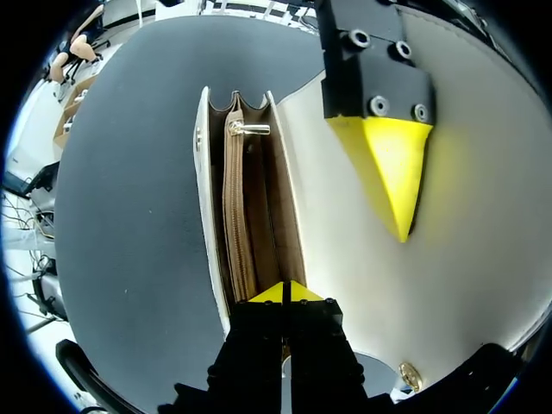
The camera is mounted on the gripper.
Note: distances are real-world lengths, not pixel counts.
the spot at (251,63)–the spot at (184,177) distance: 24 centimetres
range to the spot at (184,177): 18 centimetres
camera depth of the spot at (158,211): 17 centimetres
front-most of the spot at (251,63), the spot at (185,172): the spot at (185,172)
